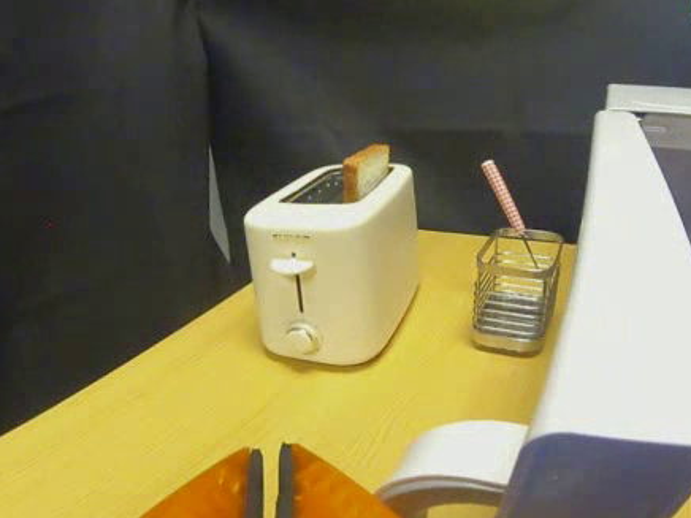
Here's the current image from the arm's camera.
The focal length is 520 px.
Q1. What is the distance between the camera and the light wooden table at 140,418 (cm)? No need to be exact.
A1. 40 centimetres

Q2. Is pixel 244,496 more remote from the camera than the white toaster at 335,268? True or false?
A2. false

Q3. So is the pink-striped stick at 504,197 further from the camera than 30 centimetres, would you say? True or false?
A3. true

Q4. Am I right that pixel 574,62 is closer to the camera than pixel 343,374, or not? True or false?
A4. false

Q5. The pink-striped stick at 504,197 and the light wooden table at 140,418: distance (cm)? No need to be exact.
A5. 43 centimetres

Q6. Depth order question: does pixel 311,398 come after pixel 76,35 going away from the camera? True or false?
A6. false

